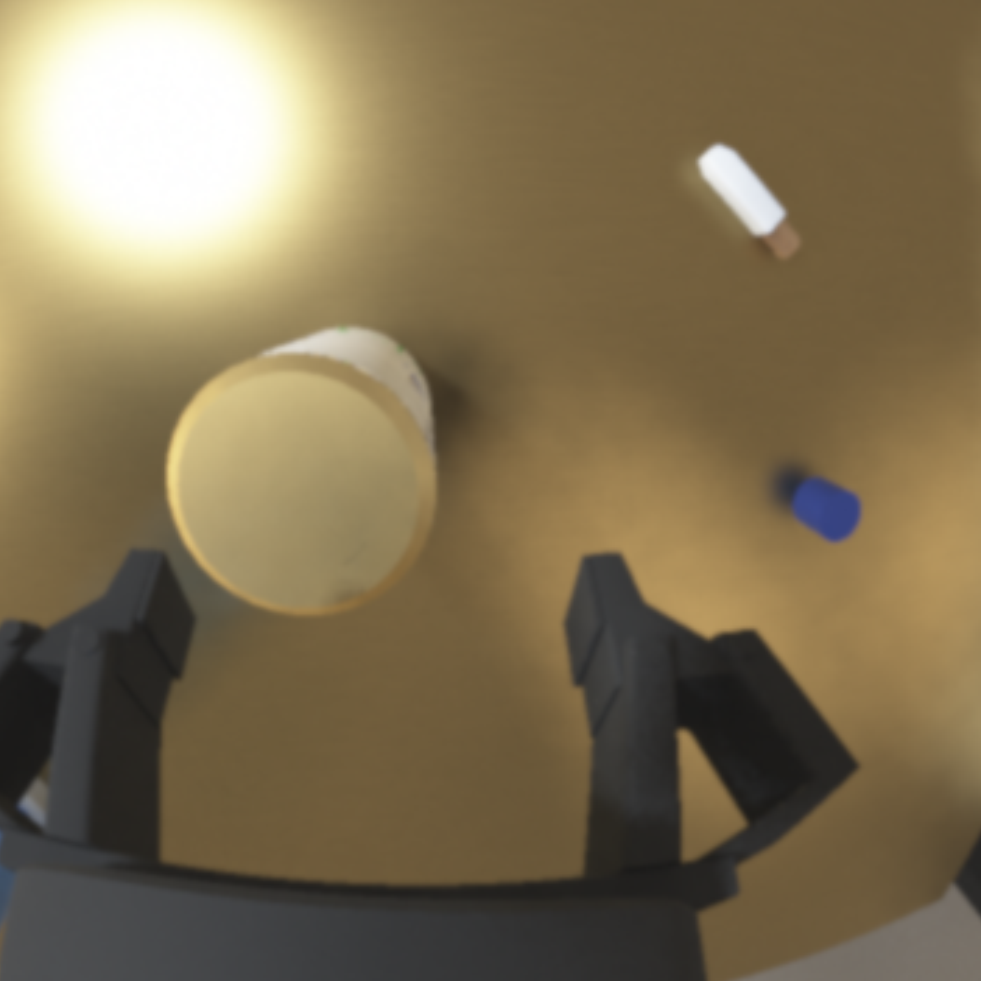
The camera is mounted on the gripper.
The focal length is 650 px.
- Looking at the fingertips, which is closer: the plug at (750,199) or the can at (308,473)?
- The closer one is the can.
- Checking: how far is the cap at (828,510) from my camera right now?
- I'd say 25.5 cm.
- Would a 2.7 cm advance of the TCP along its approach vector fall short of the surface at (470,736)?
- Yes
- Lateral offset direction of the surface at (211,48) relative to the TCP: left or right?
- Left!
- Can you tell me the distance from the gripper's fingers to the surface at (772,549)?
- 25.1 cm, roughly.
